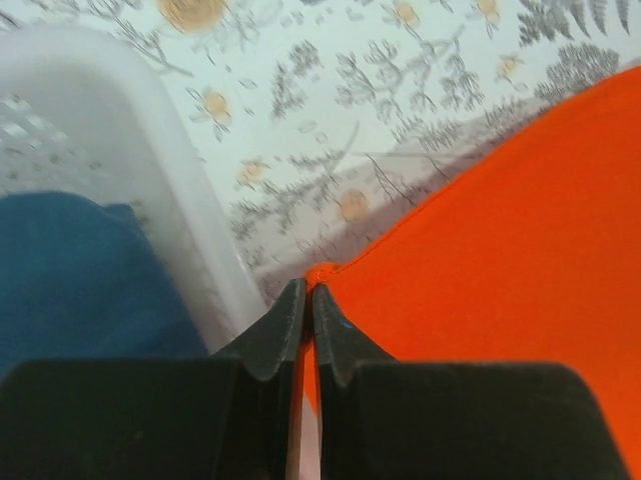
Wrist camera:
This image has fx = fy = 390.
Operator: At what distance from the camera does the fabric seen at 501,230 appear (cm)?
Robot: Close to 24.8 cm.
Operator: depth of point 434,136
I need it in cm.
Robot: 25.8 cm or so.
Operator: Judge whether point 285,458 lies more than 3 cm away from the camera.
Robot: yep
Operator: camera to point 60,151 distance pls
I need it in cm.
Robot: Approximately 16.3 cm.
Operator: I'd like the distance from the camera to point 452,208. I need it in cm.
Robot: 24.8 cm or so.
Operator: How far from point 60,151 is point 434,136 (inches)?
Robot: Somewhere around 8.3 in.
